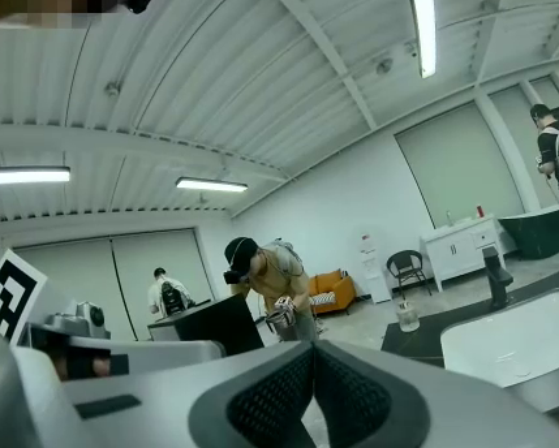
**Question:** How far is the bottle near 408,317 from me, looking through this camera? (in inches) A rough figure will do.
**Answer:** Approx. 19 in

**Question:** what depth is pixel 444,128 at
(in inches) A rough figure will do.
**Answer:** Approx. 93 in

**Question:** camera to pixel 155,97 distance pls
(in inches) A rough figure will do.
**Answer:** Approx. 62 in

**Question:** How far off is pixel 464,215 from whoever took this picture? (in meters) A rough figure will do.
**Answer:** Approx. 2.21 m

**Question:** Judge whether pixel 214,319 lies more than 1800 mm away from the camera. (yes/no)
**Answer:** No

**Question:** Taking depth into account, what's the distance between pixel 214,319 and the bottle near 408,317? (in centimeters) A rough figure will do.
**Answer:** Approx. 73 cm

